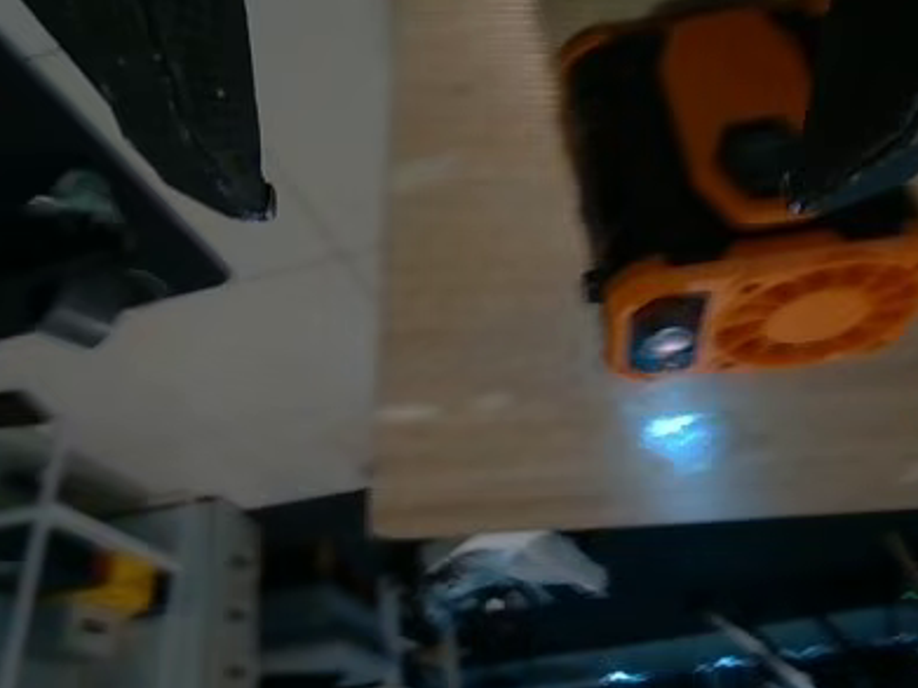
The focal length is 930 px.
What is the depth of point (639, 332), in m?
0.216
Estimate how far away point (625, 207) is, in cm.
21.4
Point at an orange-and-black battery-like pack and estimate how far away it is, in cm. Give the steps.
Pixel: (686, 99)
Endpoints: (729, 1), (779, 366)
Size in pixels = √((779 − 729)² + (366 − 1)²) = 368 px
Actual size ≈ 9.4 cm
Distance from the camera = focal length × actual size ÷ size in pixels = 930 × 9.4 ÷ 368 = 23.8 cm
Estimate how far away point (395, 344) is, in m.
0.379
